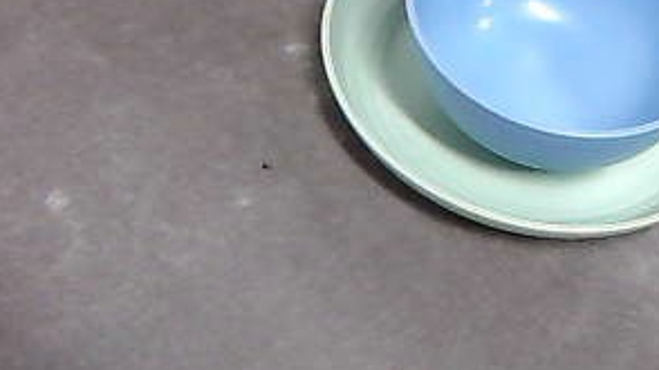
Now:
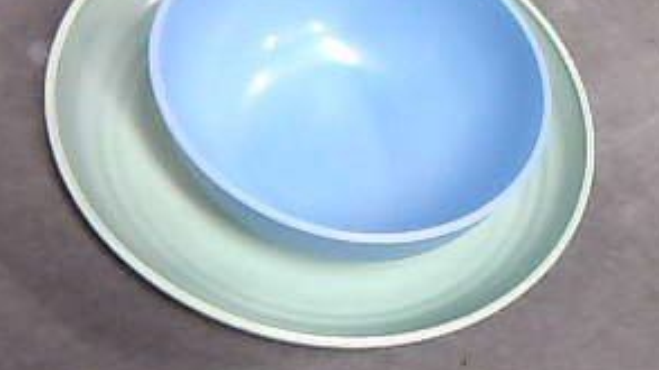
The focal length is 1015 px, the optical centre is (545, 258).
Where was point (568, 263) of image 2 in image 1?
[588, 329]
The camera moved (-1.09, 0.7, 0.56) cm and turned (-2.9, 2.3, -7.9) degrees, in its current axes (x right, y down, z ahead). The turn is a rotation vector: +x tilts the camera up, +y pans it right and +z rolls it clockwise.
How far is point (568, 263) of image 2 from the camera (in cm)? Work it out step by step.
Match in image 1: (588, 329)
Lens distortion: small
Corrected for the turn = (588, 329) rotated by (2.9, -2.3, 7.9) degrees = (541, 280)
Parallax in x = 541 − 568 = -27 px
Pixels from centre = 541 − 545 = -4 px
Depth = (focal length × move right − pixels from centre × move ahead) ÷ parallax = (1015 × (-1.09) − (-4) × 0.56) ÷ (-27) = (-1106.35 − (-2.24)) ÷ (-27) = -1104.11 ÷ (-27) = 40.9 cm
